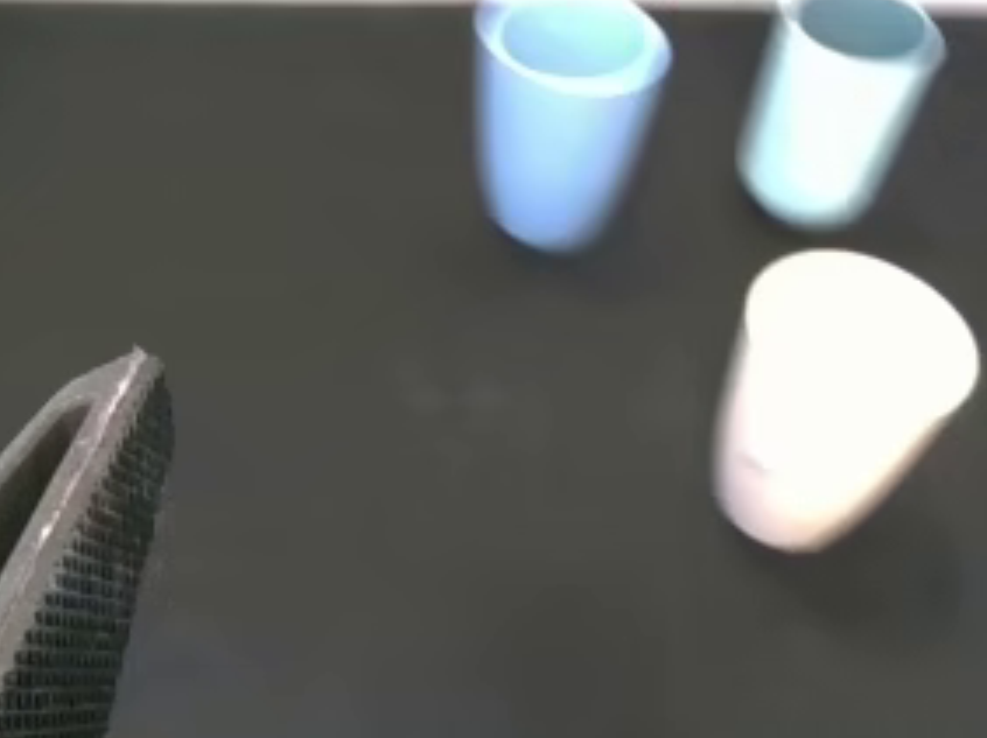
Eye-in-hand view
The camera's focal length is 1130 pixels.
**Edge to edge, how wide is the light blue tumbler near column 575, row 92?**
2.9 inches

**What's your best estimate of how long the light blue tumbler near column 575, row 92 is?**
4.4 inches

